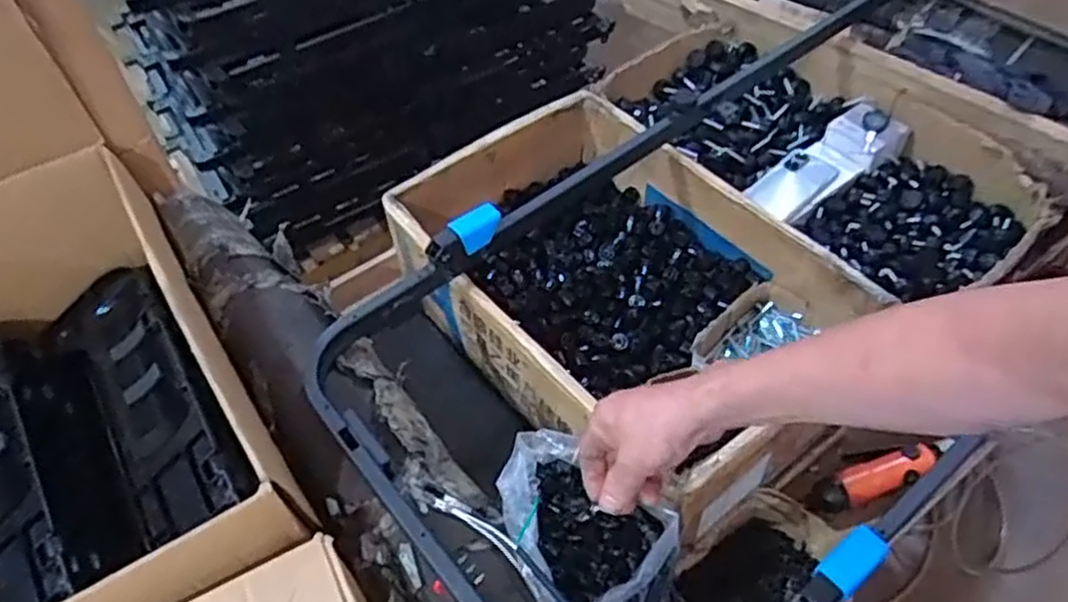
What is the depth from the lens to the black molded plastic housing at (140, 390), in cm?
89.5
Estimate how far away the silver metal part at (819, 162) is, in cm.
107.2
